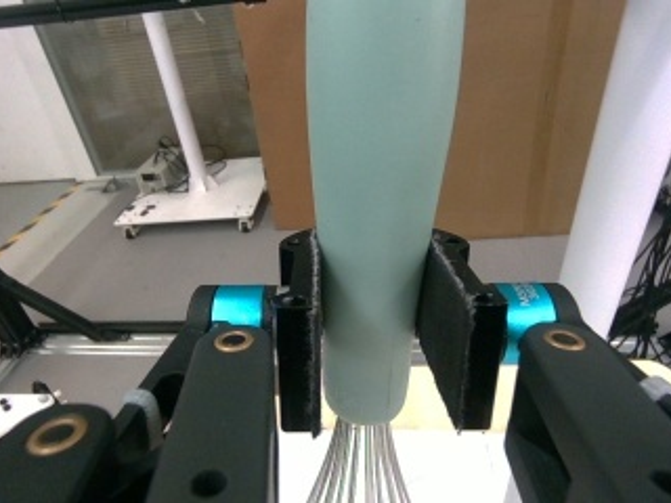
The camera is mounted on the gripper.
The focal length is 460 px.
**Locate a handle with one point.**
378,158

**Report the depth value at the point at 68,49. Roughly is fine.**
2.4 meters

**How far does the point at 212,168 sit from the point at 89,116? Roughly is fine.**
0.9 meters

